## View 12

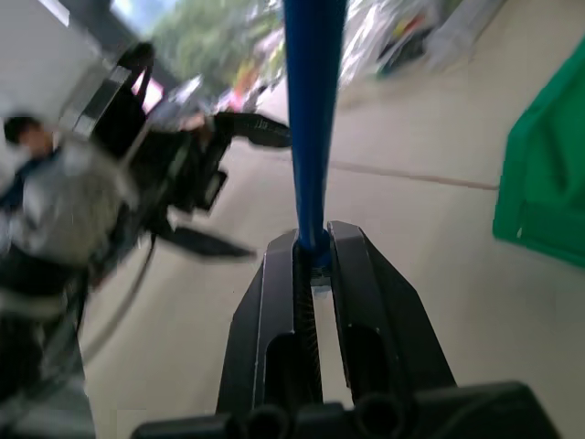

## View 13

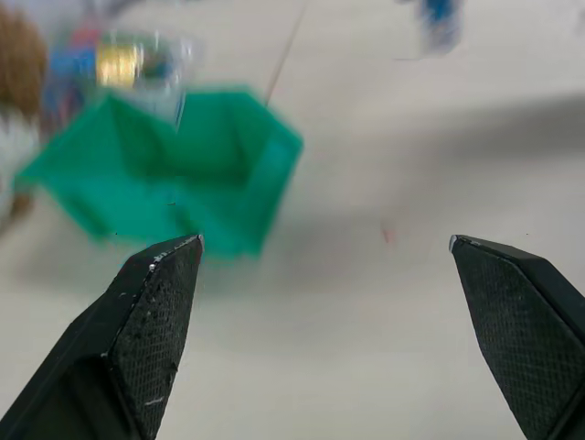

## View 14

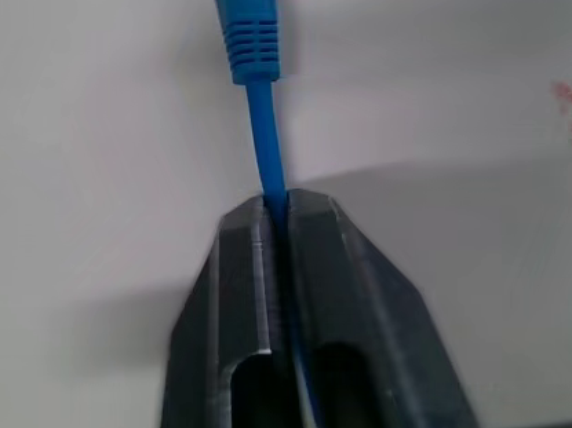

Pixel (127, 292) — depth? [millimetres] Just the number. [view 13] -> 64
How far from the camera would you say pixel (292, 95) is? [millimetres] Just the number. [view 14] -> 109
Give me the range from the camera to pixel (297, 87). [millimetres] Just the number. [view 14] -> 109
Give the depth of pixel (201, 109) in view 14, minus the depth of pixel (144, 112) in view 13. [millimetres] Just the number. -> -182
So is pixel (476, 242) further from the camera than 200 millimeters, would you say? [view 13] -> No
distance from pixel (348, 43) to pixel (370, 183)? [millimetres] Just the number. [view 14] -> 29
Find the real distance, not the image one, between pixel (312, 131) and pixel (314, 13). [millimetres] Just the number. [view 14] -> 25
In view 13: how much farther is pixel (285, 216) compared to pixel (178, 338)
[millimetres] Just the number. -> 193
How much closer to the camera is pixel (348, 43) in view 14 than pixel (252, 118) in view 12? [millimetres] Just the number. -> 147
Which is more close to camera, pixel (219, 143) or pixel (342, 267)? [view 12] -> pixel (342, 267)
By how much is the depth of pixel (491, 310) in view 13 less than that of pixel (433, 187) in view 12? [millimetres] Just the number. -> 227
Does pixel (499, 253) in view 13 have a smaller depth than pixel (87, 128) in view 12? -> Yes
